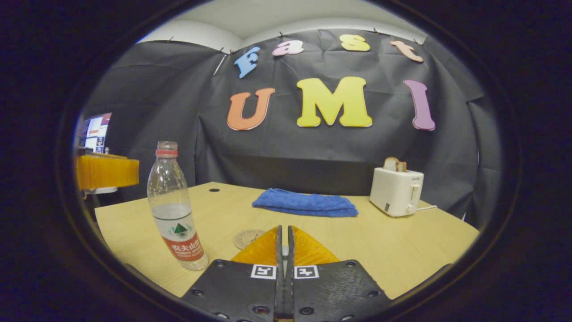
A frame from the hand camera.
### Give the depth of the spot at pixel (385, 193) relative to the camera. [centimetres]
roughly 40.3 centimetres

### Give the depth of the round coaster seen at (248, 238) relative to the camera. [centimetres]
roughly 28.3 centimetres

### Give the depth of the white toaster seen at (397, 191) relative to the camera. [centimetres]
roughly 33.6 centimetres

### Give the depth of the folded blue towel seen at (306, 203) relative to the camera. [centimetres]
roughly 47.1 centimetres

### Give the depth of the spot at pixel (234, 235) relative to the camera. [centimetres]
roughly 29.5 centimetres

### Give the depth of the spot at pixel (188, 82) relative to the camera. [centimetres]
roughly 69.4 centimetres

